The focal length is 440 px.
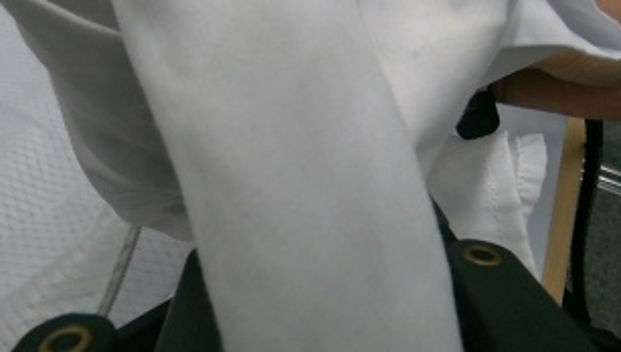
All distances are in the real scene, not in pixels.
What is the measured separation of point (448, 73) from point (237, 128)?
0.048 metres

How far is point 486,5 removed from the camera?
3.50 inches

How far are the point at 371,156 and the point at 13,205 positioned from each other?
246 mm

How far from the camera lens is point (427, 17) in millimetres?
87

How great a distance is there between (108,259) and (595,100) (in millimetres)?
240

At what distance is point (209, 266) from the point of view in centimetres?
6.1

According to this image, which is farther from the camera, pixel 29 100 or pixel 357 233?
pixel 29 100

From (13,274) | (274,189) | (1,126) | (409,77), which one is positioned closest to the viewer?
(274,189)

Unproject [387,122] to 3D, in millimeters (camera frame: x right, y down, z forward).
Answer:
(12, -8, 67)

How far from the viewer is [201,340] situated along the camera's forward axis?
0.062m

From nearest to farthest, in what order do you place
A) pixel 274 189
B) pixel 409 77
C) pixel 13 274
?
pixel 274 189
pixel 409 77
pixel 13 274

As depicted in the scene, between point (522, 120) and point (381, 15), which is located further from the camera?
point (522, 120)

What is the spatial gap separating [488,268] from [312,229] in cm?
3.5

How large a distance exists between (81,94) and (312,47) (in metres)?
0.047

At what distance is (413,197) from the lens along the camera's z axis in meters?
0.068

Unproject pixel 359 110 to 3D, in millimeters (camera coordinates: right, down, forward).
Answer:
(7, -10, 65)

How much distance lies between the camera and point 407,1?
8.6cm

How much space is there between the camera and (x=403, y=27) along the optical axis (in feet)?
0.280

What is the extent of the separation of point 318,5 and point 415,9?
0.029 meters

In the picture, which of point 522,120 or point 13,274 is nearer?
point 13,274

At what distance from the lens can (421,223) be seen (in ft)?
0.223

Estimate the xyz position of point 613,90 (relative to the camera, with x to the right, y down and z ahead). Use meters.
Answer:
(0.125, -0.036, 0.188)

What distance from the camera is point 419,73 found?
0.277 ft
